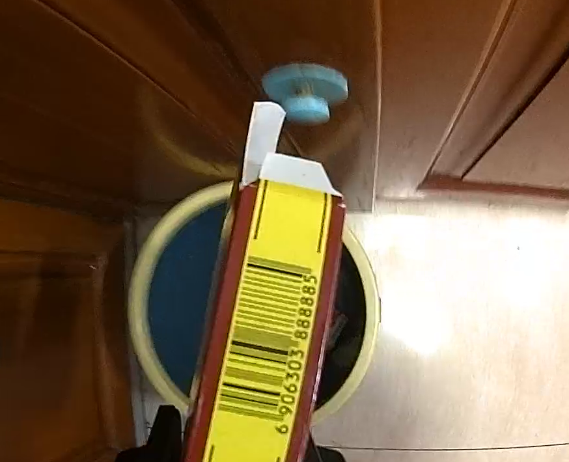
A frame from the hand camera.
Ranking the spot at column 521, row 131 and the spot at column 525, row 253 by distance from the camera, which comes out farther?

spot at column 525, row 253

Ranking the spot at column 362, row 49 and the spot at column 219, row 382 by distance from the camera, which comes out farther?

spot at column 362, row 49

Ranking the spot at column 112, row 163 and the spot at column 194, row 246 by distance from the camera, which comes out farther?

spot at column 194, row 246

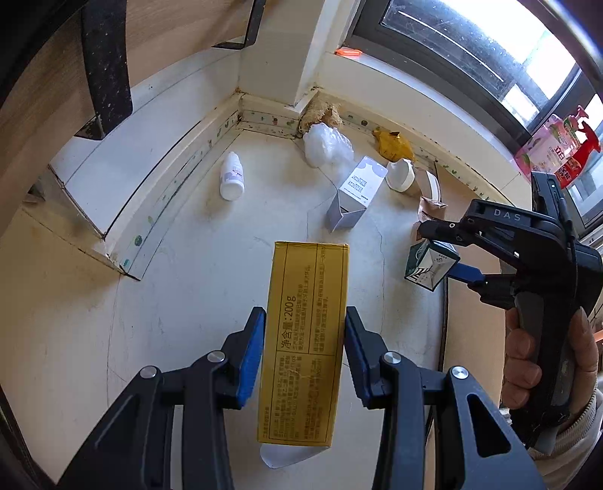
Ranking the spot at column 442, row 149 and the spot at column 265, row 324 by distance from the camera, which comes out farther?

spot at column 442, row 149

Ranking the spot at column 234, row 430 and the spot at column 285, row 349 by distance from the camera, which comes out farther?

spot at column 234, row 430

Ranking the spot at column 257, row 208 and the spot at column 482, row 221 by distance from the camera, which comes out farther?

spot at column 257, row 208

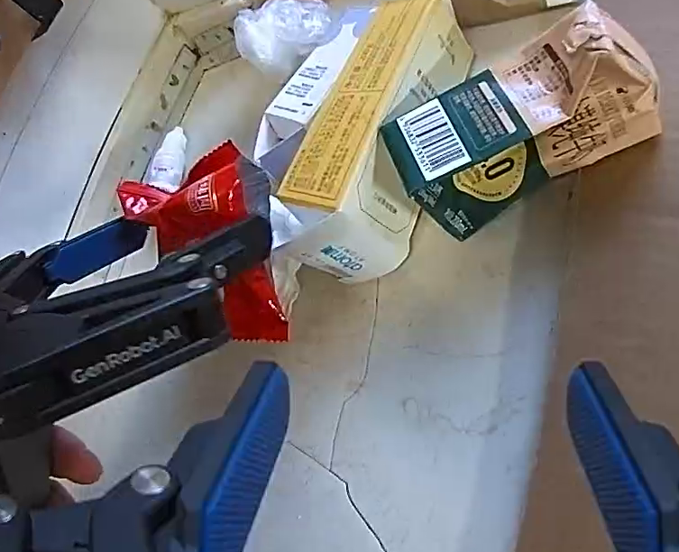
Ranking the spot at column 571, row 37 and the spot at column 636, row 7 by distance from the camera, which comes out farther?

spot at column 636, row 7

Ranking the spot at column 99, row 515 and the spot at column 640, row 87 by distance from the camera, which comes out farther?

spot at column 640, row 87

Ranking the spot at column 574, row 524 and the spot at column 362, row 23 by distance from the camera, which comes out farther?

spot at column 362, row 23

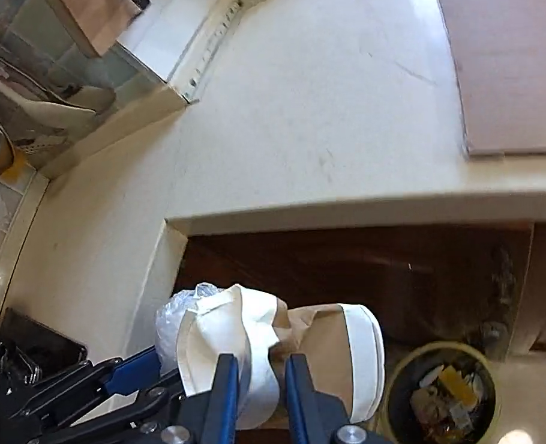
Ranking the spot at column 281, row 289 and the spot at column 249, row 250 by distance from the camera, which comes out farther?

spot at column 281, row 289

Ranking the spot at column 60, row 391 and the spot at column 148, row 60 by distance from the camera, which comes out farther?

spot at column 148, row 60

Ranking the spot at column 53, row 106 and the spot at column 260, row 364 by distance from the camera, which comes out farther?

spot at column 53, row 106

